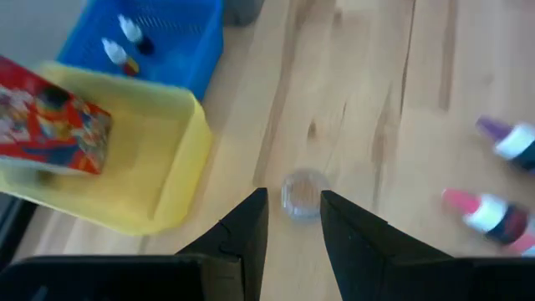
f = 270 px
With the gripper held still, would the blue tray at (180, 23) need to move right to line up with it?
yes
Taking the red cereal box at (54, 125) as the fixed target, in which direction, right or left, must the blue tray at (180, 23) travel within the frame?
left
relative to the red cereal box at (54, 125), is the yellow tray at (135, 199) left or right in the picture?
right
As seen in this image, should the gripper go up or down to move toward the blue tray at (180, 23)?
up
Does the yellow tray at (135, 199) need to move down or up in the image so that it reaches the red cereal box at (54, 125)?
up
